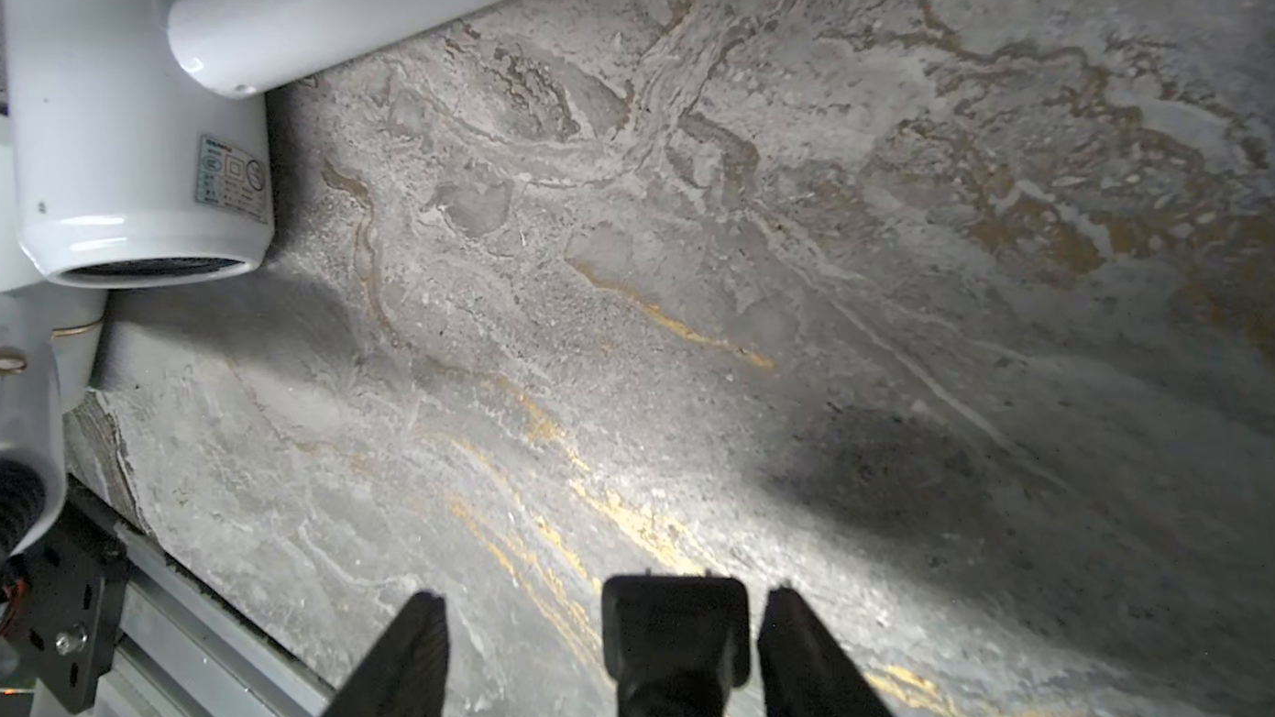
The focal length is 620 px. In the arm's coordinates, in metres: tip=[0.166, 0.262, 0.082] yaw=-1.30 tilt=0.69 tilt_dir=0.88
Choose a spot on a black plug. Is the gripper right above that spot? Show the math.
Black plug: pixel (675, 622)
Going straight down, the gripper lands at: (612, 628)
Error right in the image ≈ 0.012 m
Error up in the image ≈ 0.005 m
Image right, in the arm's axes = (cos(yaw), sin(yaw)) = (cos(-1.30), sin(-1.30)) = (0.267, -0.964)
Image up, in the arm's axes = (-sin(yaw), cos(yaw)) = (0.964, 0.267)
Move = error right × image right + error up × image up = 0.012 × (0.267, -0.964) + 0.005 × (0.964, 0.267) = (0.008, -0.010) m
Target = tip + move = (0.166, 0.262) + (0.008, -0.010) = (0.174, 0.252) m
Length of the move = √(0.008² + (-0.010)²) = 0.013 m
Lined up (within 0.02 m)? 0.013 < 0.02, so yes
